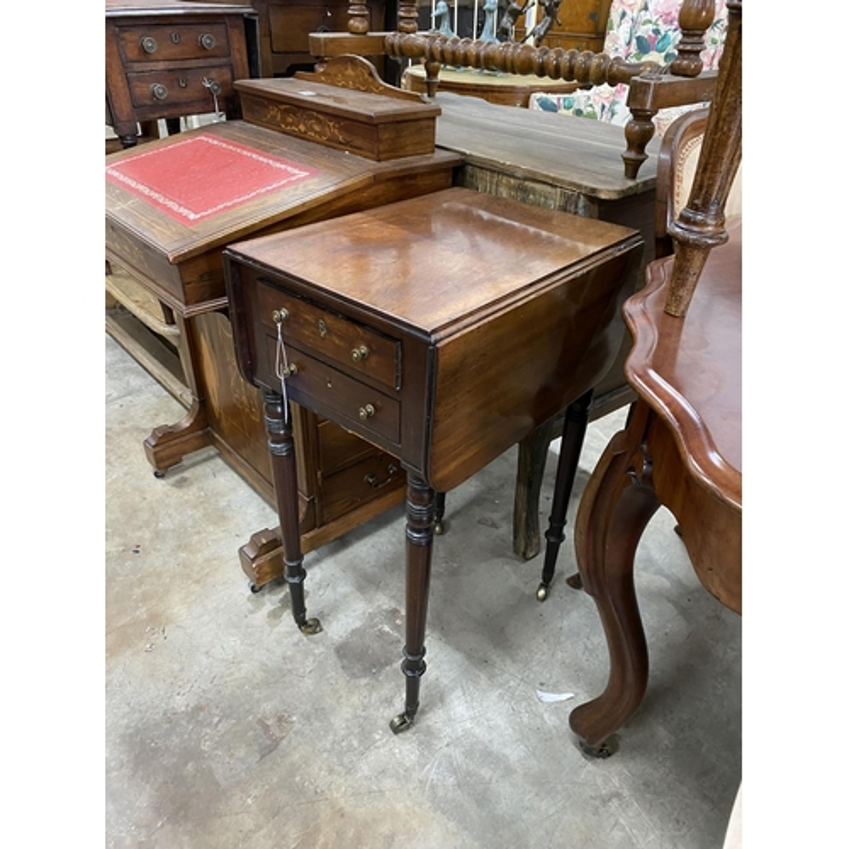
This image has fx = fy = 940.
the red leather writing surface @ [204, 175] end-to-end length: 1.4 feet
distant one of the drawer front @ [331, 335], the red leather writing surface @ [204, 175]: the red leather writing surface
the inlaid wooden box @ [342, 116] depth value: 6.7 feet
